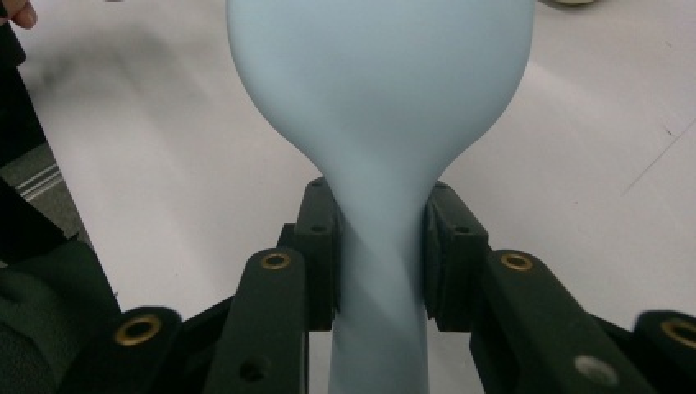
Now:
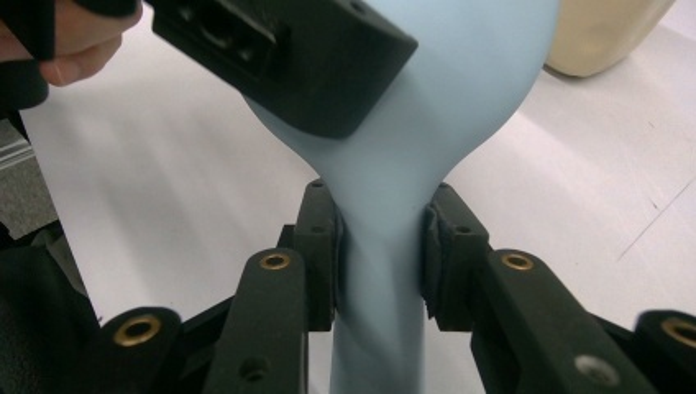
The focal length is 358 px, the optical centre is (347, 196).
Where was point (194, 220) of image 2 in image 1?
[193, 199]
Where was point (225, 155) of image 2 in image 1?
[218, 135]
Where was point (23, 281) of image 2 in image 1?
[69, 272]
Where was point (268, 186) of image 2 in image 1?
[259, 159]
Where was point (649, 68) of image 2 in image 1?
out of view
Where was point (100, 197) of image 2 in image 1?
[110, 188]
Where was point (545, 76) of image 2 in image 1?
[544, 9]
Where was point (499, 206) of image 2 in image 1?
[492, 152]
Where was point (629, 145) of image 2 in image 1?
[640, 70]
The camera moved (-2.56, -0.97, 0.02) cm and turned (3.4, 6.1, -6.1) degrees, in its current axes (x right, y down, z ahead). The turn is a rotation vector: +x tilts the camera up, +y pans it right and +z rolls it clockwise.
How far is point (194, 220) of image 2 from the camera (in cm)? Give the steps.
Same point in image 1: (193, 199)
Lens distortion: small
With the camera's turn undone = (193, 199) rotated by (-3.4, -6.1, 6.1) degrees = (145, 202)
Shift in x = 145 − 194 = -49 px
Pixels from centre = 145 − 347 = -202 px
Depth = (focal length × move right − pixels from centre × move ahead) / shift = (358 × (-2.56) − (-202) × 0.02) / (-49) = (-916.48 − (-4.04)) / (-49) = -912.44 / (-49) = 18.6 cm
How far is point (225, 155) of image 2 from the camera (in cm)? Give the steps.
Same point in image 1: (218, 135)
Lens distortion: small
With the camera's turn undone = (218, 135) rotated by (-3.4, -6.1, 6.1) degrees = (181, 139)
Shift in x = 181 − 225 = -44 px
Pixels from centre = 181 − 347 = -166 px
Depth = (focal length × move right − pixels from centre × move ahead) / shift = (358 × (-2.56) − (-166) × 0.02) / (-44) = (-916.48 − (-3.32)) / (-44) = -913.16 / (-44) = 20.8 cm
